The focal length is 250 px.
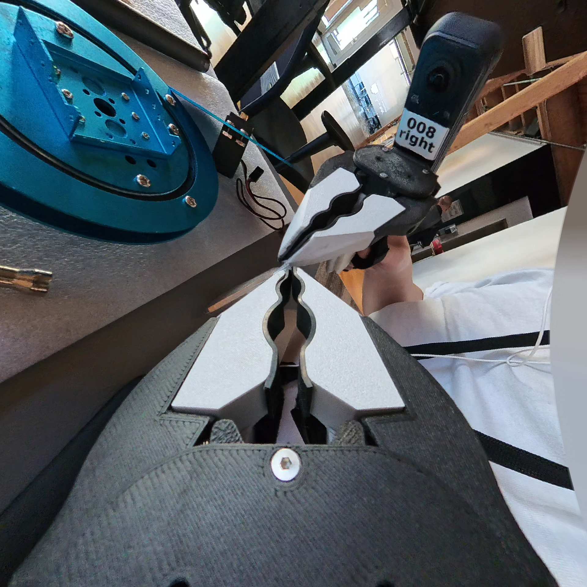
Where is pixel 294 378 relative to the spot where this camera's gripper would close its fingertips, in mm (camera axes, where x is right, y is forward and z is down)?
(2, 57, 87)

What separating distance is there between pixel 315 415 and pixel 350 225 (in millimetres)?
125

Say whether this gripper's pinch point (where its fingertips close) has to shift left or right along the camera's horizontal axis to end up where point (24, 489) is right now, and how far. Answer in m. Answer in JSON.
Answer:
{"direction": "left", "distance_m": 0.087}

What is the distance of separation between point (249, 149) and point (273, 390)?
0.915 ft

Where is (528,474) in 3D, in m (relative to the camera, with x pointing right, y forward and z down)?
(0.132, 0.139, 0.102)

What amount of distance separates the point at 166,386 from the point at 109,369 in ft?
0.192

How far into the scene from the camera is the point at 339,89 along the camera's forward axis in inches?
182.16

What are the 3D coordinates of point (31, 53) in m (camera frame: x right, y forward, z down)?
(-0.094, 0.089, -0.086)

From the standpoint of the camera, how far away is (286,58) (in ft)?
2.559

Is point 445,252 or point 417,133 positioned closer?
point 417,133

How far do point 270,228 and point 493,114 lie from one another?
370.0cm

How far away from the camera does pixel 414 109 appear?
185 mm

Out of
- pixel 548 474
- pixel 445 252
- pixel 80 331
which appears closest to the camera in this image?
pixel 80 331

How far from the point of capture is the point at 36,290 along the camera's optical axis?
0.301 feet

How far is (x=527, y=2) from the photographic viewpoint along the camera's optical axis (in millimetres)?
484

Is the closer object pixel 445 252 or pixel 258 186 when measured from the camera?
pixel 258 186

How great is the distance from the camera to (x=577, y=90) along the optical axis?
349.3 centimetres

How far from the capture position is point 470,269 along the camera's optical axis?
299.3cm

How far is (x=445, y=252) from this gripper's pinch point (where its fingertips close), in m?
4.059

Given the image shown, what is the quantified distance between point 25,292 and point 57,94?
72 millimetres

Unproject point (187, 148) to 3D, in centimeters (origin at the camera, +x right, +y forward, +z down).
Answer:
(-6.3, 14.7, -8.6)

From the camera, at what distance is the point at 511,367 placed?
0.189 meters

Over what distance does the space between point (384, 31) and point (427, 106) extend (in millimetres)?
1536

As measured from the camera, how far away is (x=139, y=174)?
4.42 inches

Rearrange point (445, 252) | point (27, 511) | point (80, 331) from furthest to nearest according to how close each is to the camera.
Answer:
point (445, 252) → point (80, 331) → point (27, 511)

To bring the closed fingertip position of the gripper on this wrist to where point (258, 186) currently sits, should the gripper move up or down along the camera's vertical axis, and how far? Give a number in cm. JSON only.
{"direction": "up", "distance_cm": 9.9}

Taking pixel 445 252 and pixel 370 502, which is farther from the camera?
pixel 445 252
